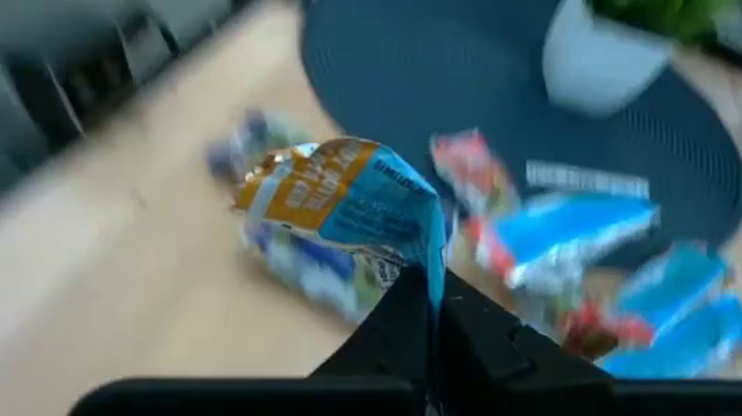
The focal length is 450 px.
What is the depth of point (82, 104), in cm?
20.6
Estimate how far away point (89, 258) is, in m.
0.19
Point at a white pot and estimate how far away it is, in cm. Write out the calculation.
Pixel: (606, 58)
Edge pixels: (549, 29), (641, 91)
Span in the image = √((641 - 549)² + (91 - 29)²) = 111 px
Actual span ≈ 8.2 cm
Distance = focal length × actual span / span in the image = 450 × 8.2 / 111 = 33.2 cm
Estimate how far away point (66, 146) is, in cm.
22.2
